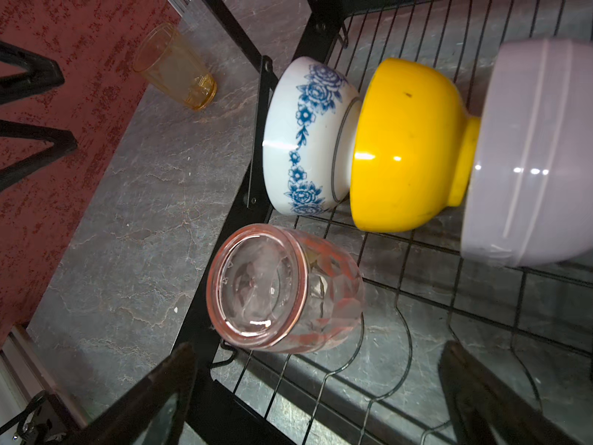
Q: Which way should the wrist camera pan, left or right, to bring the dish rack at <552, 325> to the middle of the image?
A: right
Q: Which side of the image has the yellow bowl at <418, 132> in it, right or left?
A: right
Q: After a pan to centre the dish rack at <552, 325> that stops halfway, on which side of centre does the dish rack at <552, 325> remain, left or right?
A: right
